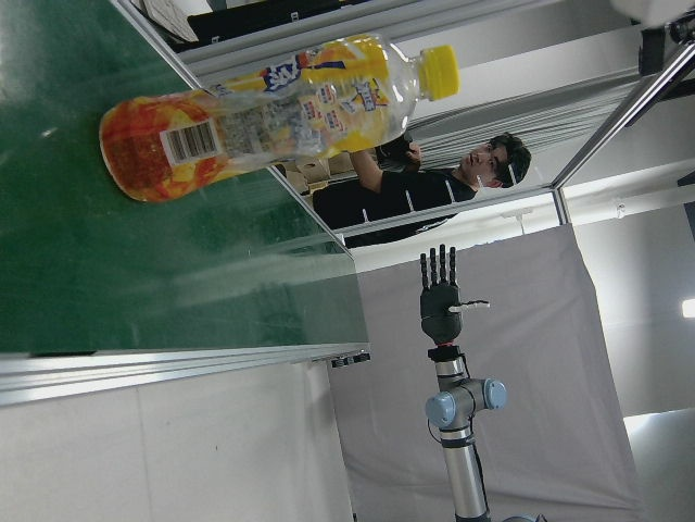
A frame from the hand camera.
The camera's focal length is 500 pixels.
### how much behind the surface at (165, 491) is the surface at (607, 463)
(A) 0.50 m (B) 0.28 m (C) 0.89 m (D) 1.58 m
C

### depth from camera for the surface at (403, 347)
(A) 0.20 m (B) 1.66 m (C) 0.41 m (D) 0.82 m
B

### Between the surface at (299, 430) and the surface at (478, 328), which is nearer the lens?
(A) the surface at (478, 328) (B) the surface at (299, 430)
B

